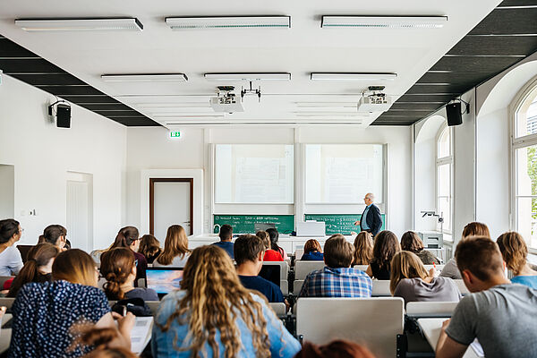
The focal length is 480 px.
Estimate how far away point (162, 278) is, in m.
3.680
